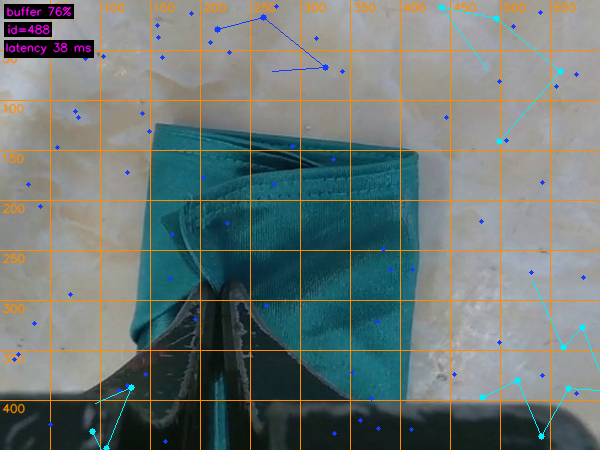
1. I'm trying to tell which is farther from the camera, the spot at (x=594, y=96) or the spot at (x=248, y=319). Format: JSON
{"value": "spot at (x=594, y=96)"}
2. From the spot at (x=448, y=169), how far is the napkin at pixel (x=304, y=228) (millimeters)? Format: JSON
{"value_mm": 50}
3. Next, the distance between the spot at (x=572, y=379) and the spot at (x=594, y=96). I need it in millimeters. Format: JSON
{"value_mm": 87}
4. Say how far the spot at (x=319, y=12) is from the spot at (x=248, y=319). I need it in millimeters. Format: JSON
{"value_mm": 107}
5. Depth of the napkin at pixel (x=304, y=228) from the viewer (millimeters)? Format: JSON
{"value_mm": 162}
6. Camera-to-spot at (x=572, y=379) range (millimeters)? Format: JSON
{"value_mm": 177}
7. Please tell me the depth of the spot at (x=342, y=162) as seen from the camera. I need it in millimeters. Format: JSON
{"value_mm": 170}
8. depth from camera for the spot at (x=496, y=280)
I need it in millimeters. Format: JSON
{"value_mm": 176}
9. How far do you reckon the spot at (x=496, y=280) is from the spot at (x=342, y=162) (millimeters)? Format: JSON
{"value_mm": 61}
